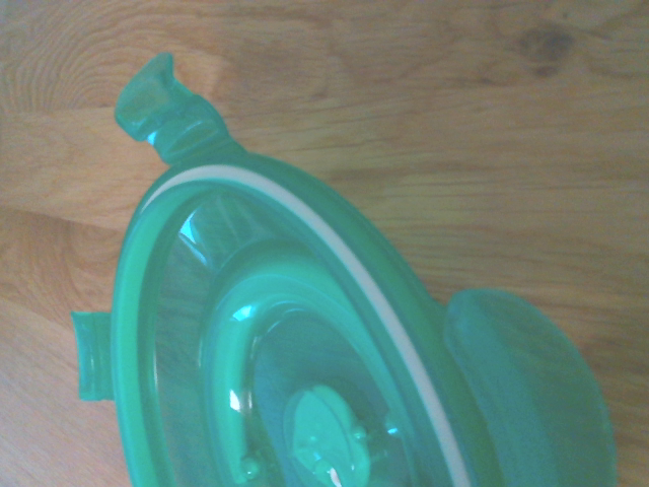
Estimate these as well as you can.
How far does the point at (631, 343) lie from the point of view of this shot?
Around 0.121 metres

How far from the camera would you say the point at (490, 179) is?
Around 0.139 metres

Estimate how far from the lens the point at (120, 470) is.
Around 0.259 metres

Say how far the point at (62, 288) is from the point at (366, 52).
Around 0.201 metres

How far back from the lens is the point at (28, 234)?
Around 0.316 metres

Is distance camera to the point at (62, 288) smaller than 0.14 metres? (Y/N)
N

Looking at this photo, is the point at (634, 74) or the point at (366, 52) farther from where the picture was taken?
The point at (366, 52)

